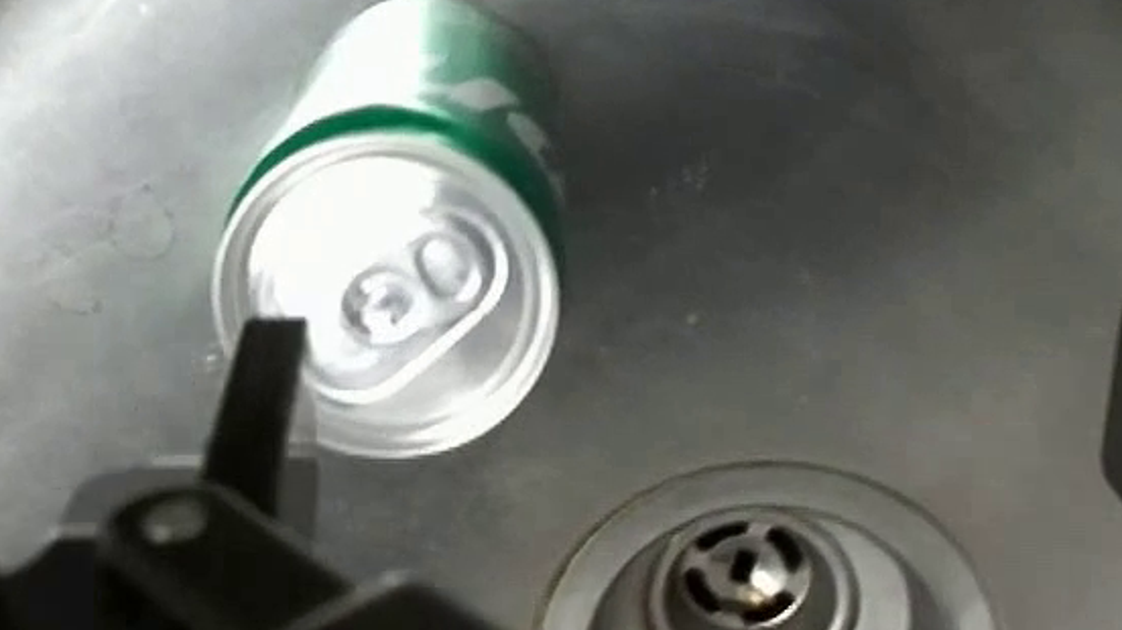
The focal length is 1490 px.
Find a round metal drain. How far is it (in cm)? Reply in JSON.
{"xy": [767, 576], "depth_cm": 38.4}
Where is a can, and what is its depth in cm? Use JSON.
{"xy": [395, 216], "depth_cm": 22.9}
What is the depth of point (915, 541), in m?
0.361
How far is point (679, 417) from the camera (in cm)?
35.2
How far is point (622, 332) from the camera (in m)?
0.347
